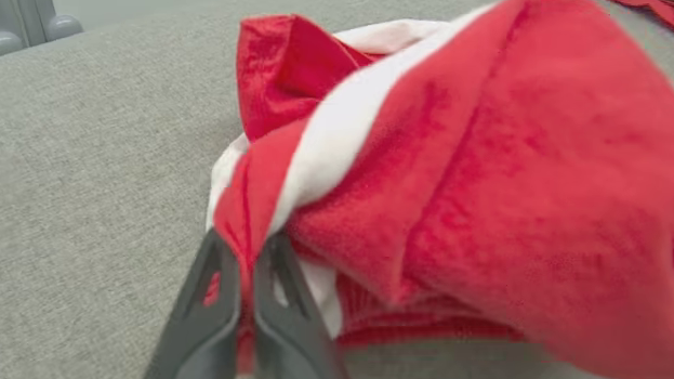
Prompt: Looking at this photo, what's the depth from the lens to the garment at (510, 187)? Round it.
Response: approximately 10 cm

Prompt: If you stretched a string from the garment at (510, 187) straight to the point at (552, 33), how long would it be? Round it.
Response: approximately 3 cm

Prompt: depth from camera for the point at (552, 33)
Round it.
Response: approximately 11 cm

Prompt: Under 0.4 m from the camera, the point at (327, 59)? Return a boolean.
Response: true

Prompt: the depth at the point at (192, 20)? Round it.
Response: approximately 32 cm

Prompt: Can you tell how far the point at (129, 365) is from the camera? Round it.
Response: approximately 15 cm

